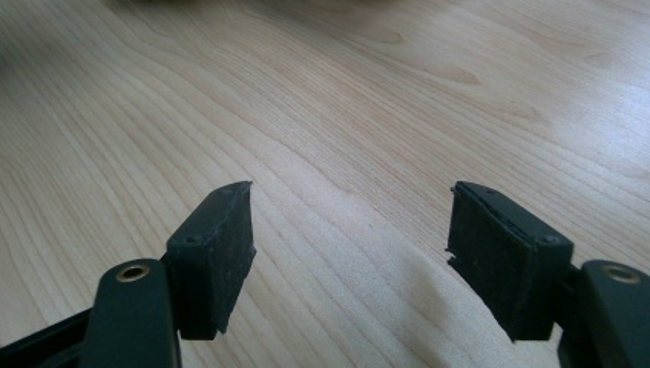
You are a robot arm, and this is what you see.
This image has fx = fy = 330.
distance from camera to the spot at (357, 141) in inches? 6.2 inches
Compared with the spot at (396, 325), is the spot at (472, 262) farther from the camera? no
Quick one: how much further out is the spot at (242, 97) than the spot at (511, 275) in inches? 4.1 inches
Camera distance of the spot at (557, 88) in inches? 6.6 inches
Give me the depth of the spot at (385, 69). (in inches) 7.1 inches
